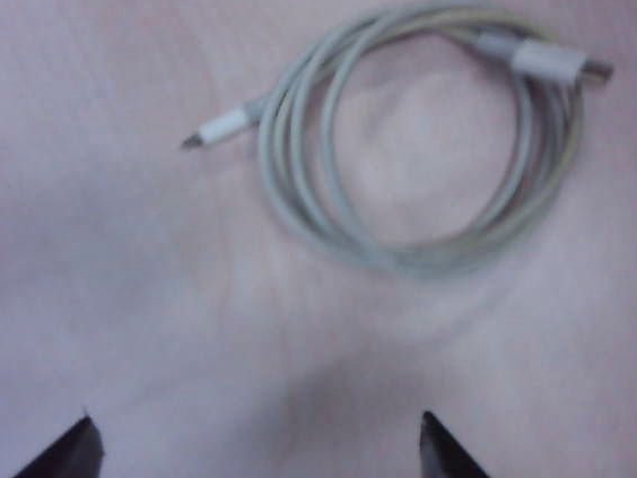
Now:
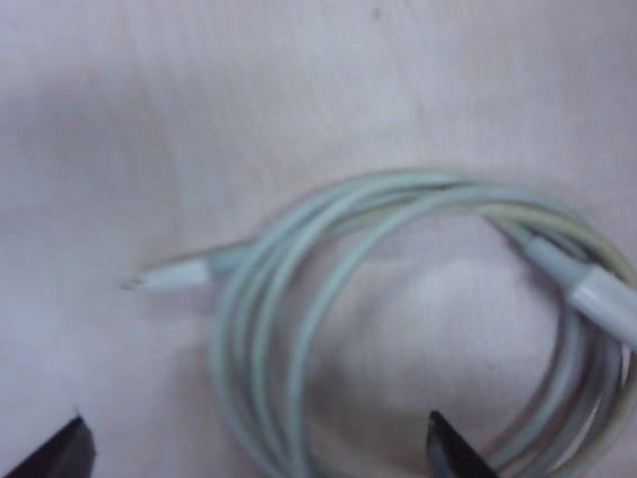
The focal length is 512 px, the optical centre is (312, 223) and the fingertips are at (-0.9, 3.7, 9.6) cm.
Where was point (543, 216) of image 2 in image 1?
[481, 13]
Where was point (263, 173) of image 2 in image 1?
[271, 41]
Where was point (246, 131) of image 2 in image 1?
[253, 14]
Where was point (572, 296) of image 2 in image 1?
[513, 65]
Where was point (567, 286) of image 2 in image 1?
[508, 59]
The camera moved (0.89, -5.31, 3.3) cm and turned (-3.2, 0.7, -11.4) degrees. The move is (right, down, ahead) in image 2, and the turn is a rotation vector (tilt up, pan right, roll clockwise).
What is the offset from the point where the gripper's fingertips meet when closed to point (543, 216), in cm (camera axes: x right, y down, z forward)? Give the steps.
In image 1: (481, 13)
Lens distortion: small
Corrected for the turn = (481, 13) rotated by (3.2, -0.7, 11.4) degrees = (520, 18)
Disparity in y = 18 - 216 = -198 px
Pixels from centre = 18 - 223 = -205 px
Depth = (focal length · move down - pixels from centre · move ahead) / disparity = (512 · (-5.31) - (-205) · 3.3) / (-198) = (-2718.72 - (-676.5)) / (-198) = -2042.22 / (-198) = 10.3 cm
Right of the camera = (x - centre x) · depth / focal length = (543 - 312) · 10.3 / 512 = 4.6 cm
Down from the camera = (y - centre y) · depth / focal length = (216 - 223) · 10.3 / 512 = -0.1 cm
From the fingertips = (right, down, depth) - fingertips = (4.6, -0.1, 10.3) - (-0.9, 3.7, 9.6) = (5.5, -3.8, 0.7) cm
Between the fingers? no
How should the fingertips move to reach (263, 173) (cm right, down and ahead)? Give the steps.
In image 1: (271, 41)
Lens distortion: small
Corrected for the turn = (271, 41) rotated by (3.2, -0.7, 11.4) degrees = (304, 3)
Disparity in y = 3 - 173 = -170 px
Pixels from centre = 3 - 223 = -220 px
Depth = (focal length · move down - pixels from centre · move ahead) / disparity = (512 · (-5.31) - (-220) · 3.3) / (-170) = (-2718.72 - (-726)) / (-170) = -1992.72 / (-170) = 11.7 cm
Right of the camera = (x - centre x) · depth / focal length = (263 - 312) · 11.7 / 512 = -1.1 cm
Down from the camera = (y - centre y) · depth / focal length = (173 - 223) · 11.7 / 512 = -1.1 cm
From the fingertips = (right, down, depth) - fingertips = (-1.1, -1.1, 11.7) - (-0.9, 3.7, 9.6) = (-0.2, -4.8, 2.1) cm
Between the fingers? no
